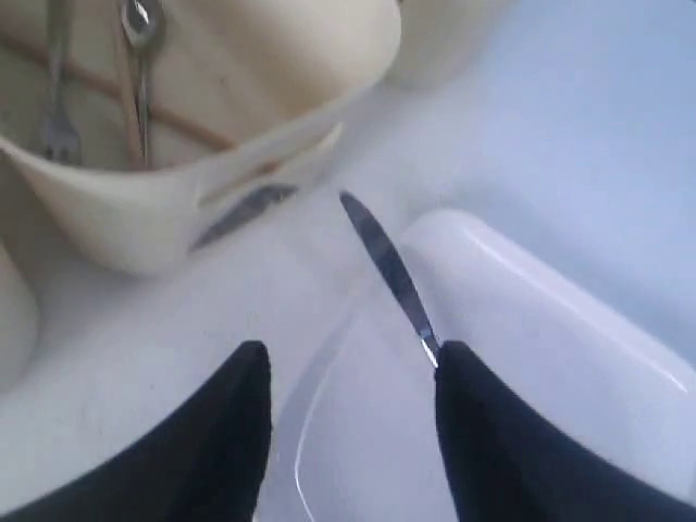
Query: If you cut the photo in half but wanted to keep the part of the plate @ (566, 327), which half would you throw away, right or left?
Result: left
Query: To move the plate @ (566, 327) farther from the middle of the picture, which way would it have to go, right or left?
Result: right
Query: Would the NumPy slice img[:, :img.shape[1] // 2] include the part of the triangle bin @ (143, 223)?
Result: yes
